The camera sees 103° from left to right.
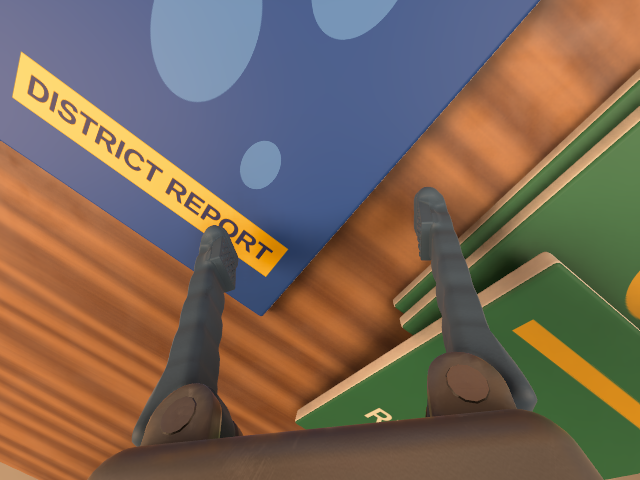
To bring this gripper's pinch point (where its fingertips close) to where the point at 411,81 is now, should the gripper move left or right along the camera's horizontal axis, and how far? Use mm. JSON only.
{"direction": "right", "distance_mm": 54}

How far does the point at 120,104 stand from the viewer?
173mm

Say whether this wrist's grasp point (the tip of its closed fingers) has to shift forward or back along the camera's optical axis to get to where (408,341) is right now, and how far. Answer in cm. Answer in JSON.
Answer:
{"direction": "forward", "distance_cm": 2.4}

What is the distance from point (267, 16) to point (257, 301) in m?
0.20

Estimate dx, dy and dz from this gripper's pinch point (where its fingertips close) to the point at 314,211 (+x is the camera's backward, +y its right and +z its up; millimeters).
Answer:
(-10, -4, 12)

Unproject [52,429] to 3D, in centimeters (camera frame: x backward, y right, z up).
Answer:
(-35.9, -37.9, -26.8)

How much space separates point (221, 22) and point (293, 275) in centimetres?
17.2

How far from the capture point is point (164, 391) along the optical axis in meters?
0.08

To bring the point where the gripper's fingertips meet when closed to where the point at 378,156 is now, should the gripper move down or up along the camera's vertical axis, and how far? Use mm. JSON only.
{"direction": "up", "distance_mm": 46}

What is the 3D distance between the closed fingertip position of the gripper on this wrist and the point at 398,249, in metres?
0.07

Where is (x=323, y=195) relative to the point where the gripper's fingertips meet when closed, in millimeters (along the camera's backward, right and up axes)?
(-4, 2, 22)

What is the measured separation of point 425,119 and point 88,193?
25.5 centimetres

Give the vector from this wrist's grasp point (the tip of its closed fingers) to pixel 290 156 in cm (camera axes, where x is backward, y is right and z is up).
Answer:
(0.3, -2.0, 4.8)

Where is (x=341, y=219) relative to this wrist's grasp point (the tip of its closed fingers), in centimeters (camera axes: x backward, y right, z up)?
(-1.0, 1.5, 0.6)

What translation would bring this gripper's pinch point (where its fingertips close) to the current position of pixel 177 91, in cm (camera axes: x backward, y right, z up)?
(1.1, -9.3, 8.8)

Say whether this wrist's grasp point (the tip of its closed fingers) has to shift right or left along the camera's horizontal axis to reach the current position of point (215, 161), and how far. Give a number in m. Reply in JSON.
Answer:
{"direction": "left", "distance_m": 0.075}

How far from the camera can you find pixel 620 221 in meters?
0.15

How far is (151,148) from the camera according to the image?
18.2 centimetres

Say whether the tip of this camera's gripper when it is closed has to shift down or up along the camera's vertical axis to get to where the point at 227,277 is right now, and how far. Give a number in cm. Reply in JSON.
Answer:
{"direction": "down", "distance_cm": 3.1}

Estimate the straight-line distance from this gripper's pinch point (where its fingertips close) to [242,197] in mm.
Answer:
63
